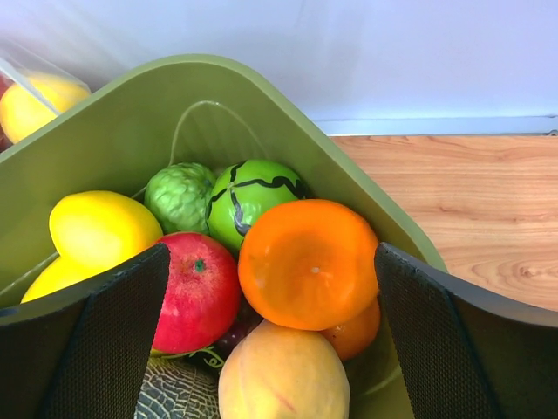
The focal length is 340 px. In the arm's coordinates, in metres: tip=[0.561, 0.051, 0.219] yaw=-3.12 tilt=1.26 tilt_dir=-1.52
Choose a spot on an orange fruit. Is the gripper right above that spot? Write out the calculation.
Orange fruit: pixel (350, 338)
Going straight down, the gripper lands at: (280, 272)
Offset right in the picture ≈ 0.040 m
Offset up in the picture ≈ -0.033 m
Picture right, in the arm's axes = (cos(yaw), sin(yaw)) = (cos(-3.12), sin(-3.12)) = (-1.000, -0.022)
Picture up, in the arm's axes = (-sin(yaw), cos(yaw)) = (0.022, -1.000)
Move = offset right × picture right + offset up × picture up = 0.040 × (-1.000, -0.022) + (-0.033) × (0.022, -1.000) = (-0.041, 0.032) m
Goal = tip + move = (0.561, 0.051) + (-0.041, 0.032) = (0.520, 0.083) m
Distance to move = √((-0.041)² + 0.032²) = 0.052 m
Lined up (within 0.02 m)? 0.052 ≥ 0.02, so no
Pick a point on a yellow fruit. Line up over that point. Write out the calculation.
Yellow fruit: pixel (283, 373)
Going straight down, the gripper lands at: (280, 272)
Offset right in the picture ≈ 0.001 m
Offset up in the picture ≈ -0.051 m
Picture right, in the arm's axes = (cos(yaw), sin(yaw)) = (cos(-3.12), sin(-3.12)) = (-1.000, -0.022)
Picture up, in the arm's axes = (-sin(yaw), cos(yaw)) = (0.022, -1.000)
Move = offset right × picture right + offset up × picture up = 0.001 × (-1.000, -0.022) + (-0.051) × (0.022, -1.000) = (-0.002, 0.051) m
Goal = tip + move = (0.561, 0.051) + (-0.002, 0.051) = (0.559, 0.102) m
Distance to move = √((-0.002)² + 0.051²) = 0.051 m
Lined up already (within 0.02 m)? 0.051 ≥ 0.02, so no
